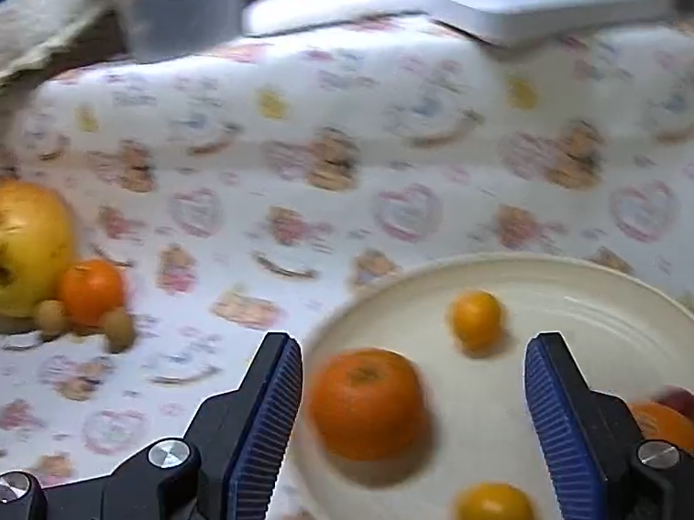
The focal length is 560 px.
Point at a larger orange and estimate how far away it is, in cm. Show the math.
Pixel: (366, 403)
Edge pixels: (311, 416), (423, 393)
Span in the image = sqrt((423 - 311)^2 + (416 - 393)^2) = 114 px
Physical span: about 4.5 cm
Depth = focal length * physical span / span in the image = 560 * 4.5 / 114 = 22.1 cm
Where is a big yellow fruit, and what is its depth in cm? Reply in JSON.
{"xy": [19, 229], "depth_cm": 28.9}
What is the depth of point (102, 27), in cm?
34.9
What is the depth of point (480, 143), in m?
0.29
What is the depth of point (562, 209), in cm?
29.9
